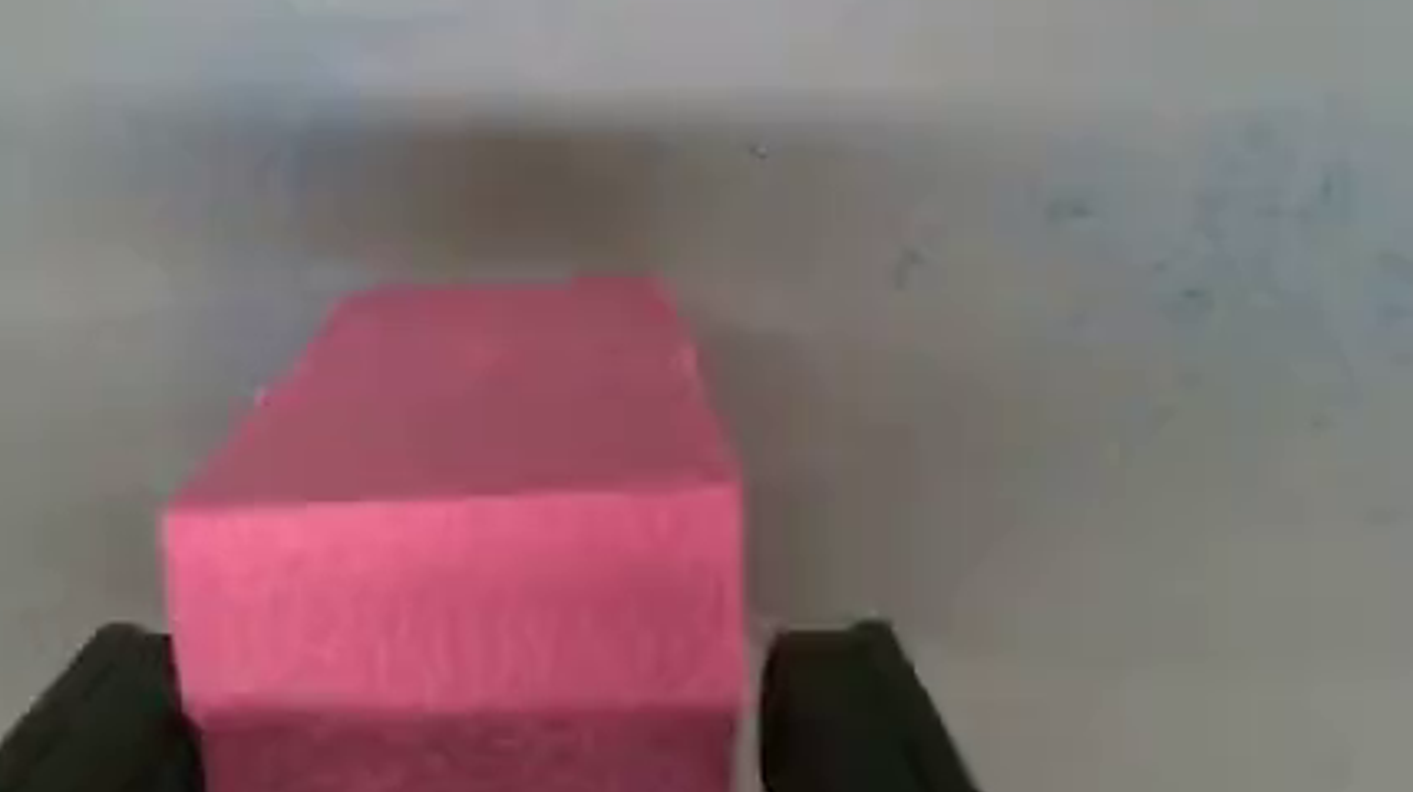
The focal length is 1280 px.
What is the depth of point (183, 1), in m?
0.236
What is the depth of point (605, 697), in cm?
11.6
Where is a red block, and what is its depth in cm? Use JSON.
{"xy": [477, 671], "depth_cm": 11.6}
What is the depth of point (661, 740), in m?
0.117
